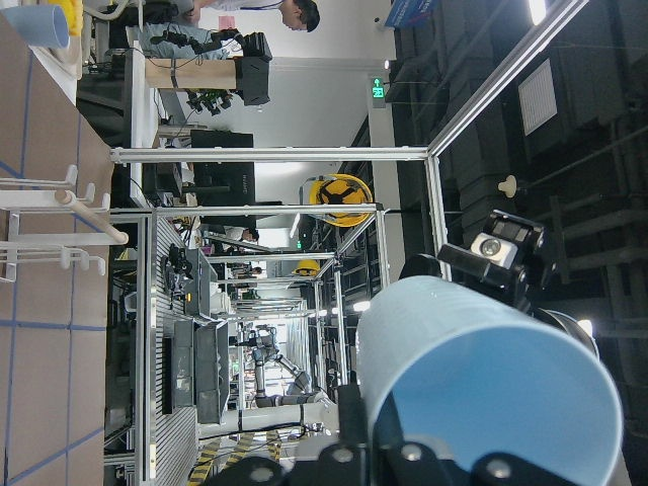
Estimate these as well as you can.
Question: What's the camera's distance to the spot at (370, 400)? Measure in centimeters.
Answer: 13.5 centimeters

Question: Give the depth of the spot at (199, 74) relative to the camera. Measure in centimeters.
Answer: 206.9 centimeters

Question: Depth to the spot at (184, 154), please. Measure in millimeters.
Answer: 1272 millimeters

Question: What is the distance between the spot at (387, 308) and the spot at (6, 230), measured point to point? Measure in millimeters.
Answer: 762 millimeters

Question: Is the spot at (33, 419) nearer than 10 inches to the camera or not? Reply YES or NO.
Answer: NO

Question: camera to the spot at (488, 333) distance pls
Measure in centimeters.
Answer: 19.7 centimeters

